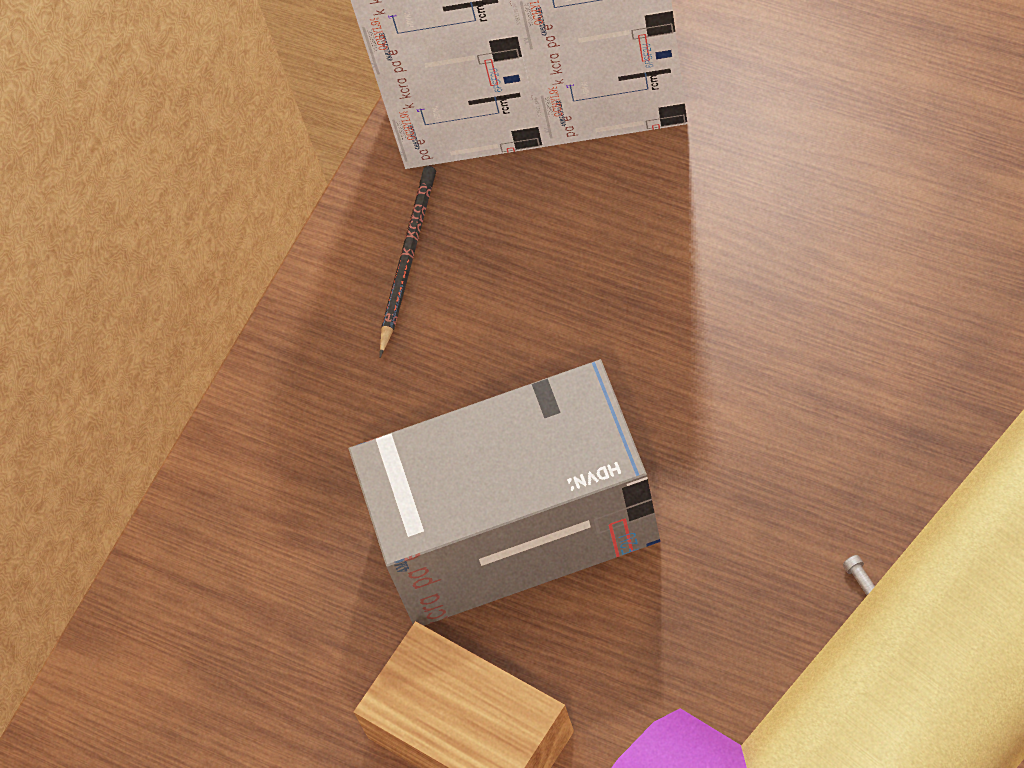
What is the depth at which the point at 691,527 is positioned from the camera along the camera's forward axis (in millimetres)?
1144

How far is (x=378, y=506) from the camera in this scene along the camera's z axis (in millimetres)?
1088

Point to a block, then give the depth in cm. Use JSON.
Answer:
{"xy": [459, 710], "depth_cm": 107.6}

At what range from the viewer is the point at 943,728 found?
1.949ft

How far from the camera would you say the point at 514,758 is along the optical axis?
1.061 m

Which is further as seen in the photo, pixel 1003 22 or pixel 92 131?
pixel 92 131

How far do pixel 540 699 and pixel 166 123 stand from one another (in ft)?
2.430

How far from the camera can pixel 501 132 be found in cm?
125.0

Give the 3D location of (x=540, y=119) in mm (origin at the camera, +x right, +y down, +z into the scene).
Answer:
(15, -142, 1243)

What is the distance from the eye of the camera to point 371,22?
1159 millimetres

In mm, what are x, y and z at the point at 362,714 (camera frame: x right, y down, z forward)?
(-70, 154, 1082)

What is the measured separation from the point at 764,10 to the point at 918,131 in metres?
0.118

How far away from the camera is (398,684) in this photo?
3.566 ft

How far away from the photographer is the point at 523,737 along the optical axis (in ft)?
3.495

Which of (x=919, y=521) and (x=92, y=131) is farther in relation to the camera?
(x=92, y=131)

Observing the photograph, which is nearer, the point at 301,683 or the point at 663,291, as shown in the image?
the point at 301,683

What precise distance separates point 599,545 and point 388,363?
16.6 cm

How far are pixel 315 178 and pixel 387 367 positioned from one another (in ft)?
2.446
